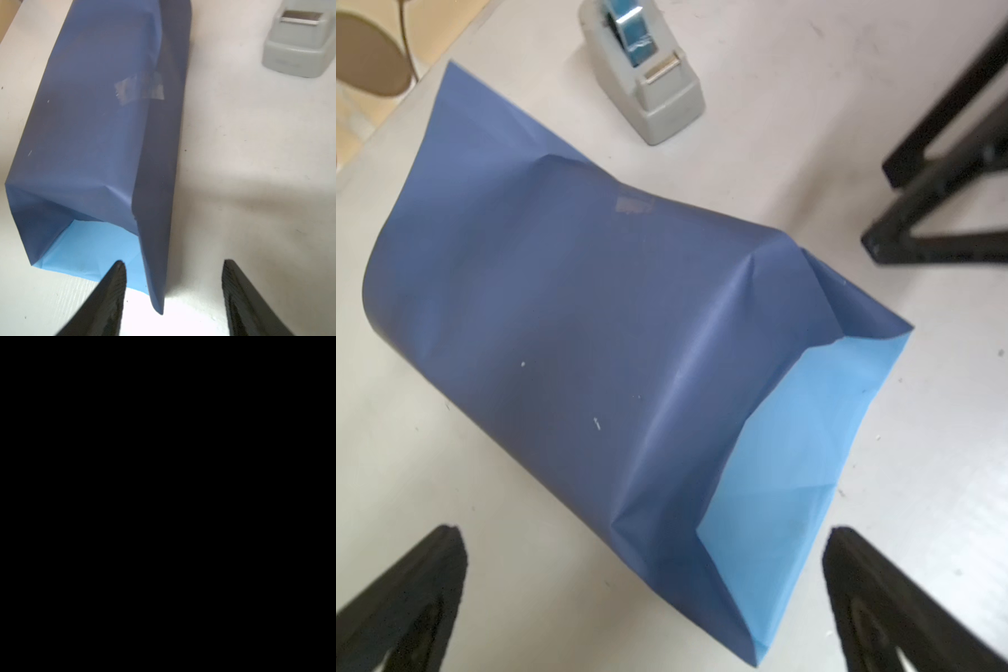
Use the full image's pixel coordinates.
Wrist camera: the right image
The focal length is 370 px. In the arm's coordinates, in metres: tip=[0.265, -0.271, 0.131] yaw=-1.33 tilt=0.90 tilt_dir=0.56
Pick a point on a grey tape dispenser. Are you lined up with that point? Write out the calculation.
Grey tape dispenser: at (641, 76)
Where the gripper would land if it went straight down: (726, 519)
Gap right in the image ≈ -0.026 m
Gap up in the image ≈ 0.262 m
Image right, in the arm's axes = (cos(yaw), sin(yaw)) = (cos(-1.33), sin(-1.33)) = (0.238, -0.971)
Image up, in the arm's axes = (-sin(yaw), cos(yaw)) = (0.971, 0.238)
Move = gap right · image right + gap up · image up = -0.026 · (0.238, -0.971) + 0.262 · (0.971, 0.238) = (0.248, 0.088) m
Goal = tip + move = (0.265, -0.271) + (0.248, 0.088) = (0.513, -0.183) m
Length of the move = √(0.248² + 0.088²) = 0.263 m
Lined up (within 0.02 m)? 0.263 ≥ 0.02, so no
